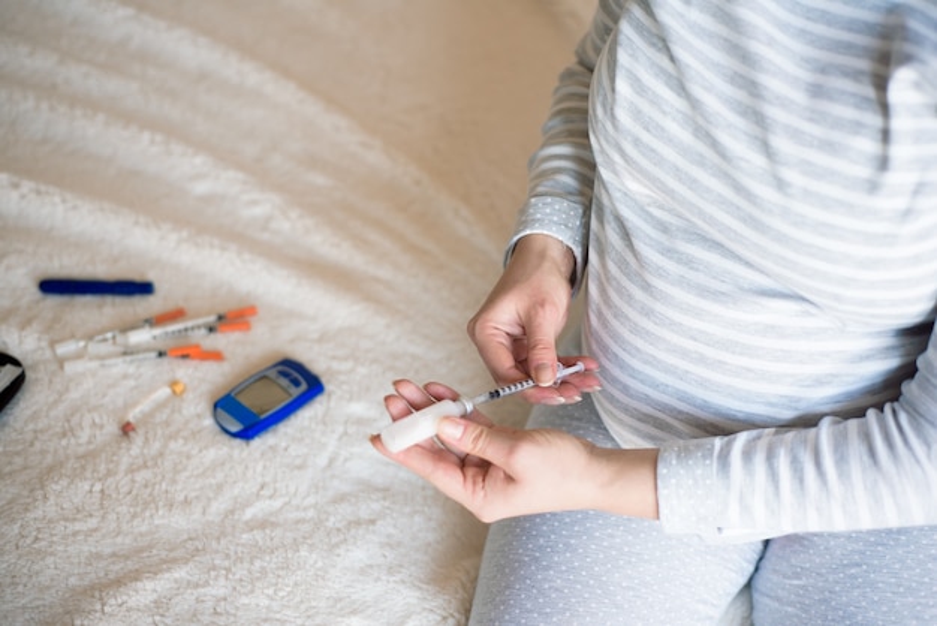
* **measured depth of the blue glucose meter:** 112 centimeters
* **length of the blue pen:** 10 centimeters
* **estimated depth of the blue pen:** 117 centimeters
* **the blue glucose meter longest dimension:** 9 centimeters
* **estimated width of the blue glucose meter:** 5 centimeters
